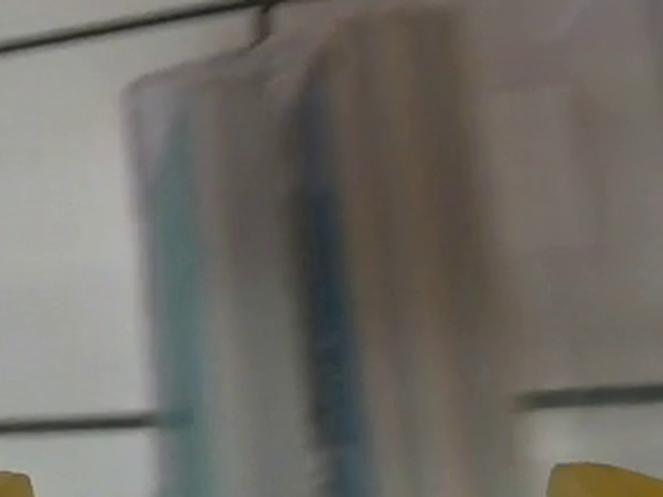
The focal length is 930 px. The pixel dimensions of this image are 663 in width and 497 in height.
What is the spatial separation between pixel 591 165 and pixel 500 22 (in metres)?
0.039

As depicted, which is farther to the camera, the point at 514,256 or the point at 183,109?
the point at 514,256

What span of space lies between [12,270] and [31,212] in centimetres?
1.6

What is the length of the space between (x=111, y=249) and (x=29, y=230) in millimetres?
24

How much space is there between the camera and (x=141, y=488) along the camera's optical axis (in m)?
0.221

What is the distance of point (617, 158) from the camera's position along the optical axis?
20.3 centimetres

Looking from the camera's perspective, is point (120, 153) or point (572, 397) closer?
point (572, 397)

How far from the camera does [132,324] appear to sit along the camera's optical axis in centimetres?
22.6

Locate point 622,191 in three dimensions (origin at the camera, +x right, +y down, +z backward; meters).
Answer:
(0.062, -0.013, -0.202)

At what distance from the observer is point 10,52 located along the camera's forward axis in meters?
0.243

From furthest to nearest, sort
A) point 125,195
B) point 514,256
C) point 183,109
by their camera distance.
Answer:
point 125,195, point 514,256, point 183,109

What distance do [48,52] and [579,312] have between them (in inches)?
5.83

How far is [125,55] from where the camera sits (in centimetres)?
23.3

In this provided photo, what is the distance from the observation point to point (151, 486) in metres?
0.220

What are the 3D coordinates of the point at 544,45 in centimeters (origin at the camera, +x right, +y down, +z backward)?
(4.8, -4.6, -20.9)

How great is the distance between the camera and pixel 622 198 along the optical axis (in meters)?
0.202

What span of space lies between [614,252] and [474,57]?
5.3 centimetres

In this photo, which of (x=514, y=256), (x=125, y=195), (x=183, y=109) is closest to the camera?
(x=183, y=109)

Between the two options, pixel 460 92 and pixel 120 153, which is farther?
pixel 120 153

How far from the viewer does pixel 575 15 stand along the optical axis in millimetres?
208

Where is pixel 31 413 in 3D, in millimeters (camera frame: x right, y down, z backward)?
(-75, 41, -229)

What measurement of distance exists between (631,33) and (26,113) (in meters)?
0.151

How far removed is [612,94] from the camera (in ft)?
0.671
